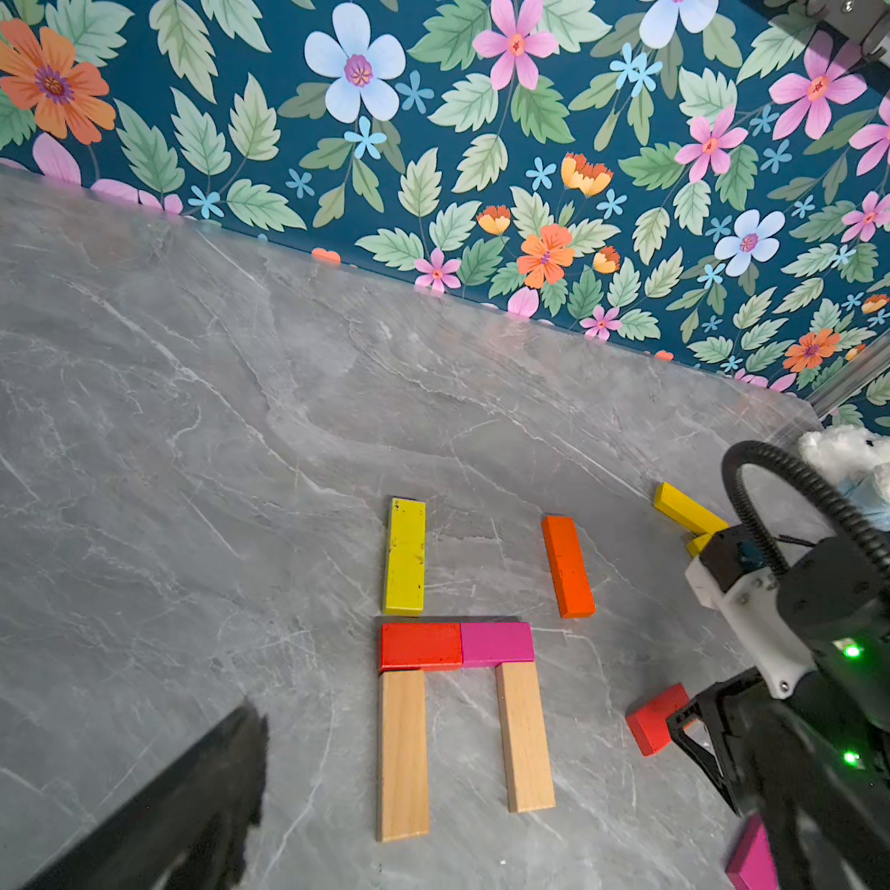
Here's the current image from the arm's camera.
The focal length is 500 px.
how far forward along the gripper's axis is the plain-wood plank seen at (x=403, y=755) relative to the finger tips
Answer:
Around 5.5 inches to go.
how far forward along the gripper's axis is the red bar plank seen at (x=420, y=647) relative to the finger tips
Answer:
Around 7.8 inches to go.
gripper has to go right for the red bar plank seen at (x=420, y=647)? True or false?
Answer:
false
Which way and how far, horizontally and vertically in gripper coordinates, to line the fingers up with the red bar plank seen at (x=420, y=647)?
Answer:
It's 2.8 inches left and 7.7 inches down.
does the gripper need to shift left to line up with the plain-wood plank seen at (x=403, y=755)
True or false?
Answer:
true
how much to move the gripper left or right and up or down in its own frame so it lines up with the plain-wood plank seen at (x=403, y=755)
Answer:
Shift 2.9 inches left and 8.7 inches down.
